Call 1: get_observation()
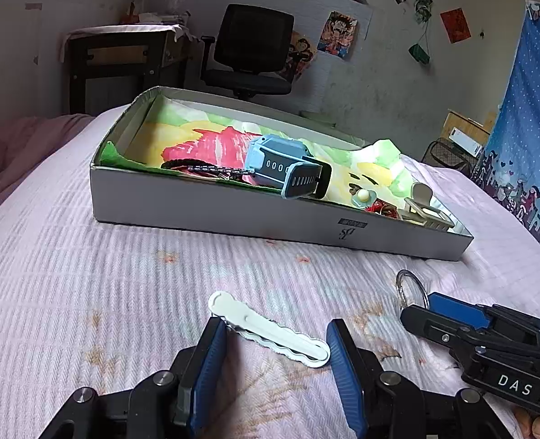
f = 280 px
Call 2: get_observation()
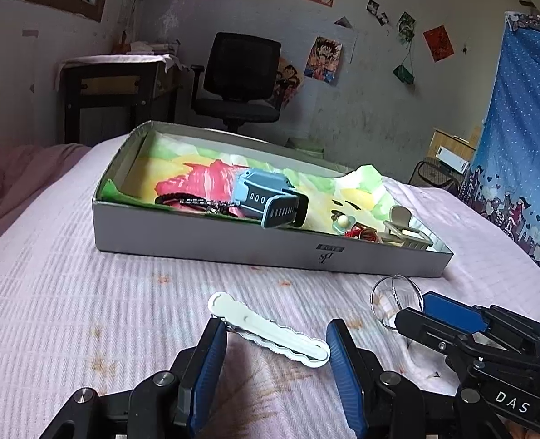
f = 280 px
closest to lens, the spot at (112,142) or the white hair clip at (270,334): white hair clip at (270,334)
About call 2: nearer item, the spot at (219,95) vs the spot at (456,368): spot at (456,368)
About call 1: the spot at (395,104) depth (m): 2.171
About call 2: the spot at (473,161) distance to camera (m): 1.221
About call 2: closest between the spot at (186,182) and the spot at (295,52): spot at (186,182)
